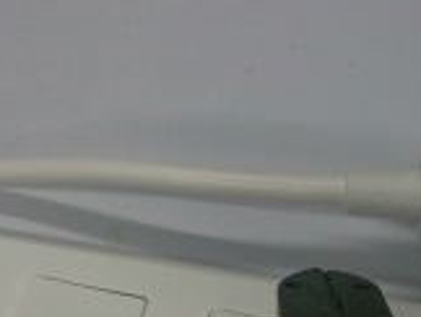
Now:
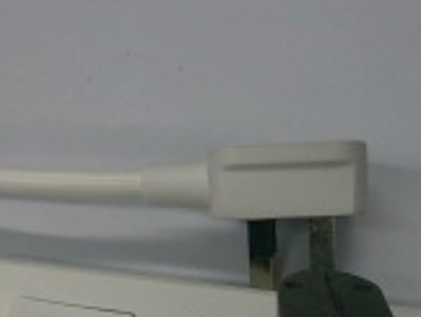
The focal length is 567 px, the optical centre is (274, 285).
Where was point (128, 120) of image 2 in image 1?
[295, 118]
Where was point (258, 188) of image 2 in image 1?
out of view
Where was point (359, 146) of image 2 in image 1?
out of view
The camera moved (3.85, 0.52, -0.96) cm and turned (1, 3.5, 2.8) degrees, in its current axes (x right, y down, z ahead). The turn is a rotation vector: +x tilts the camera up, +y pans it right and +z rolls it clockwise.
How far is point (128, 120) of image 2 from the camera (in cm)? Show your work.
Match in image 1: (295, 118)
Lens distortion: small
Without the rotation = (295, 118) rotated by (-1, -3.5, -2.8) degrees = (252, 129)
Disparity in x = 252 − 128 = 124 px
Pixels from centre = 252 − 274 = -22 px
Depth = (focal length × move right − pixels from centre × move ahead) / disparity = (567 × 3.85 − (-22) × (-0.96)) / 124 = (2182.95 − 21.12) / 124 = 2161.83 / 124 = 17.4 cm
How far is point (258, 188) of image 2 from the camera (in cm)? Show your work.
Match in image 1: out of view, so can't triangulate
Depth ≈ 12.1 cm
